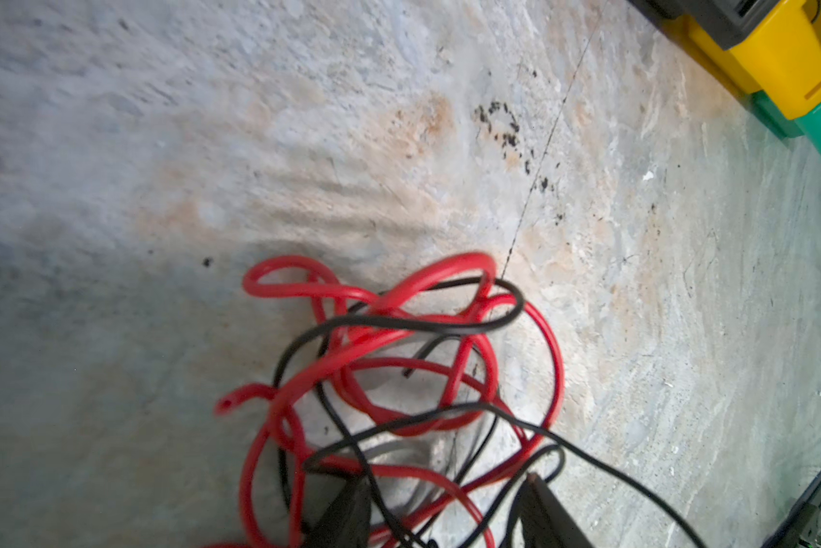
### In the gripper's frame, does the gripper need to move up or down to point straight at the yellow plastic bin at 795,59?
You'd move up.

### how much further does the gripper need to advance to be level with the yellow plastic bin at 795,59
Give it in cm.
The yellow plastic bin at 795,59: 16.3 centimeters.

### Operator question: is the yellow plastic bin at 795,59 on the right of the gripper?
yes

